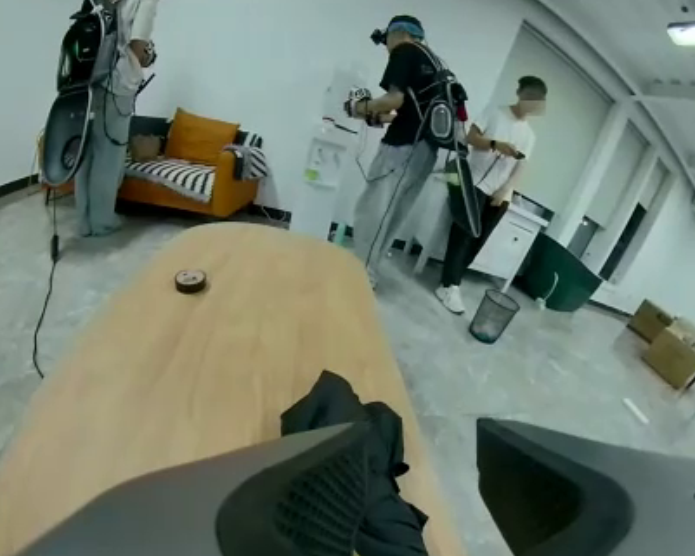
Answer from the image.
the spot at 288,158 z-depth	78 in
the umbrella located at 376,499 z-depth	7 in
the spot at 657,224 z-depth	83 in
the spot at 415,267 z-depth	78 in
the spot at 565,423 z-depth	31 in
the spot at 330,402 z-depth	9 in
